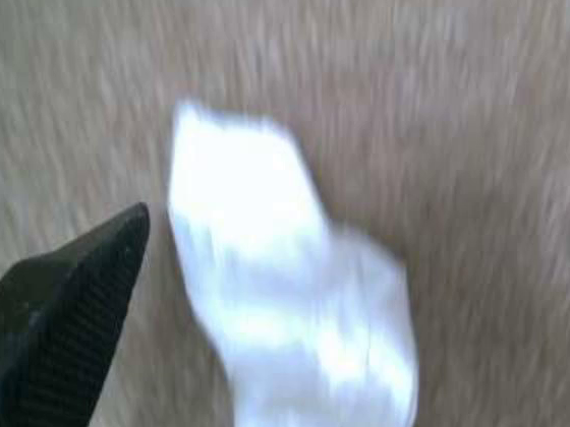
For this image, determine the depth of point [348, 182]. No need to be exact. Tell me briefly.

The depth is 18 cm.

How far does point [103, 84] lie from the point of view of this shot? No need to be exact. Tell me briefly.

That's 18 cm.

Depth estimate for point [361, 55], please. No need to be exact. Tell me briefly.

Maybe 18 cm.

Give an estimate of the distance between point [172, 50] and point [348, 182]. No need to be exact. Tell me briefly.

About 7 cm.

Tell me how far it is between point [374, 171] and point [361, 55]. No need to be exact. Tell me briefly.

Just about 3 cm.

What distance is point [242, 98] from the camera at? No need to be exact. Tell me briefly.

I'd estimate 18 cm.

